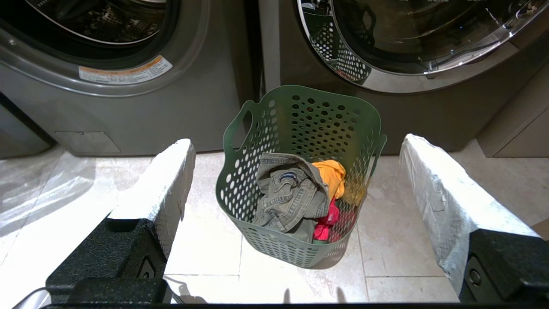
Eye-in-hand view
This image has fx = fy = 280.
In the actual world, the red garment at (x=327, y=221) is how far from the surface at (x=276, y=227)?
(A) 24.0 centimeters (B) 13.9 centimeters
(B) 13.9 centimeters
What depth does the camera see the red garment at (x=327, y=221) at?
(A) 156.8 centimeters (B) 73.6 centimeters (C) 333.8 centimeters
(B) 73.6 centimeters
What distance separates the surface at (x=60, y=110) from the camera?
(A) 19.3 centimeters (B) 77.4 centimeters (C) 38.7 centimeters
(B) 77.4 centimeters
Distance of the surface at (x=521, y=195) from camera < 200 centimeters?
(A) No (B) Yes
(B) Yes
If you stretched a string from the surface at (x=64, y=57) straight to the surface at (x=259, y=296), how long would it be?
(A) 78.0 centimeters (B) 123.5 centimeters
(A) 78.0 centimeters
Camera-to-surface at (x=276, y=227) range?
(A) 70.0 centimeters (B) 9.6 centimeters (C) 18.6 centimeters (D) 36.1 centimeters
(A) 70.0 centimeters
Work out how far the surface at (x=64, y=57) is from the camera's viewpoint.
(A) 68.4 centimeters (B) 43.3 centimeters (C) 27.3 centimeters
(A) 68.4 centimeters
Find the depth of the surface at (x=259, y=296).
(A) 25.7 centimeters (B) 42.7 centimeters (C) 71.2 centimeters (D) 15.4 centimeters
(C) 71.2 centimeters
